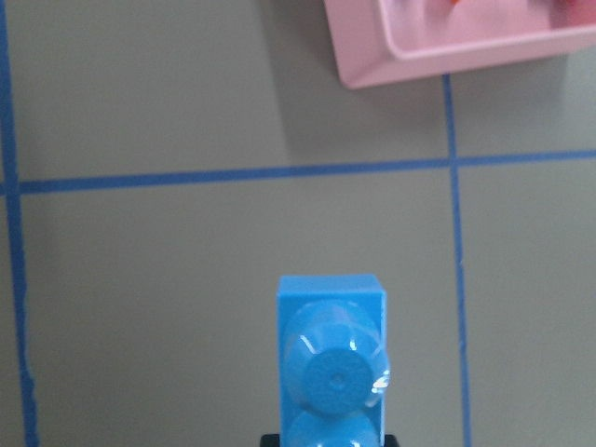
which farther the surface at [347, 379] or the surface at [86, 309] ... the surface at [86, 309]
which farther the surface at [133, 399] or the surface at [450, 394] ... the surface at [450, 394]
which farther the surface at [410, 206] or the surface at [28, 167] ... the surface at [410, 206]
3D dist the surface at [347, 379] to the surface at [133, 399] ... 28.1 cm
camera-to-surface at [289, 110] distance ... 39.0 cm
